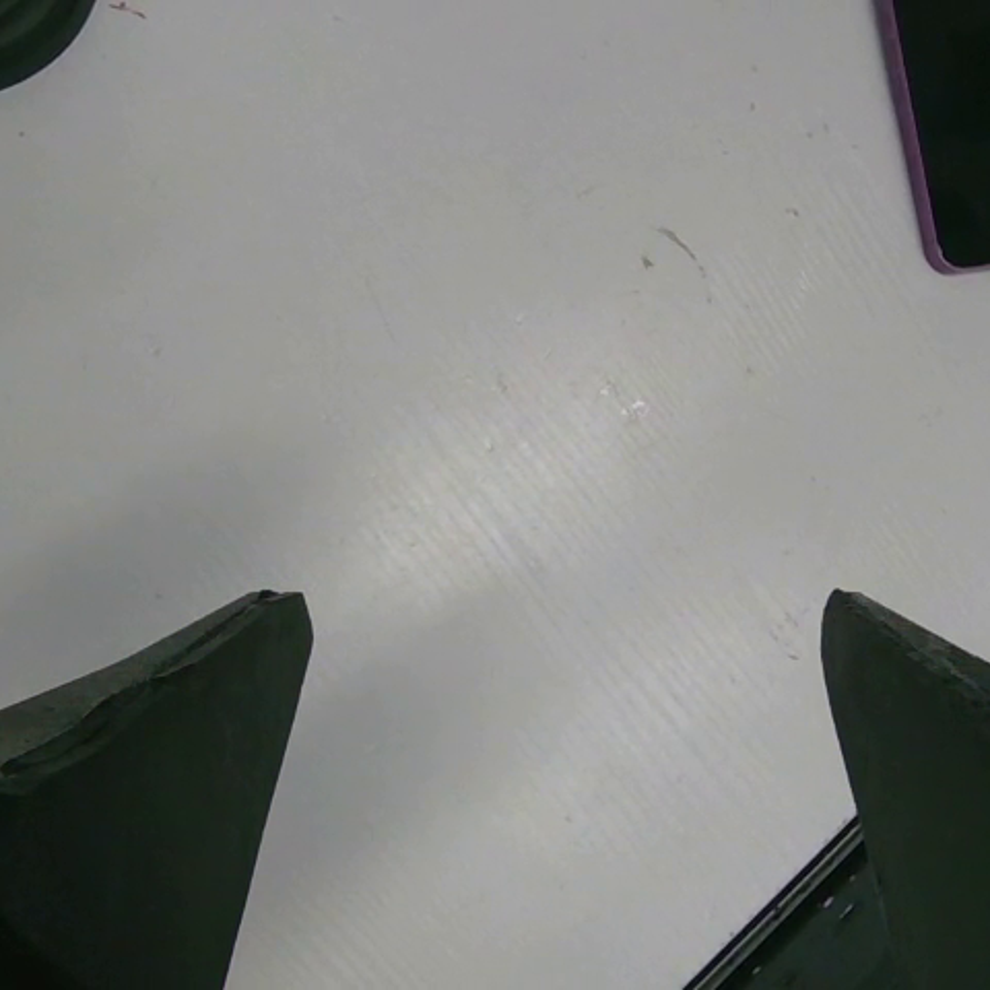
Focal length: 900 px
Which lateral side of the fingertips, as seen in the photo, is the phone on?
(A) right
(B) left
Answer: (A)
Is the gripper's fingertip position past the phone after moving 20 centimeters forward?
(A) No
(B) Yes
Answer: (A)
